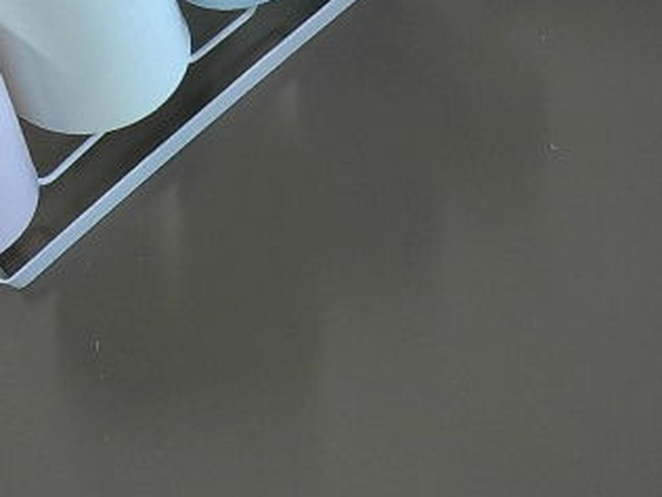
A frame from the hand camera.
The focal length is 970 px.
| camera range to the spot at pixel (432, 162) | 44 cm |
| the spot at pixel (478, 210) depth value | 43 cm |
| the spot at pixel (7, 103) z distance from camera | 34 cm |
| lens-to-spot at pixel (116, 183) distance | 46 cm |
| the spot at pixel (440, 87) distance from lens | 44 cm |
